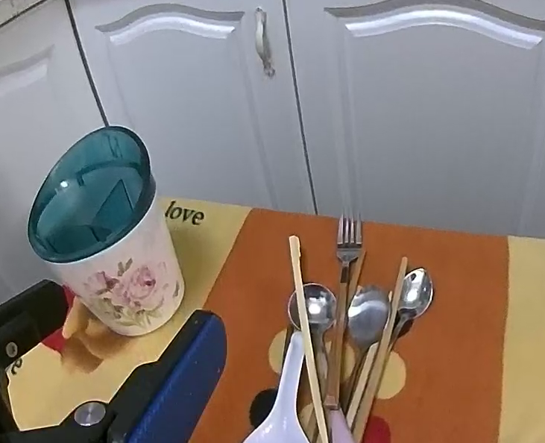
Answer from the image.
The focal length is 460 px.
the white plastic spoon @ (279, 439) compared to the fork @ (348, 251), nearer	the white plastic spoon
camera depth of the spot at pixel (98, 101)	0.904 metres
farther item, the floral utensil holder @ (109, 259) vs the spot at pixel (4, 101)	the spot at pixel (4, 101)
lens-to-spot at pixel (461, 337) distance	0.334 metres
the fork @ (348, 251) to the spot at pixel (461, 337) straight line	0.134 metres
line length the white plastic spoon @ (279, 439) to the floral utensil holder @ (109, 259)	0.174 metres
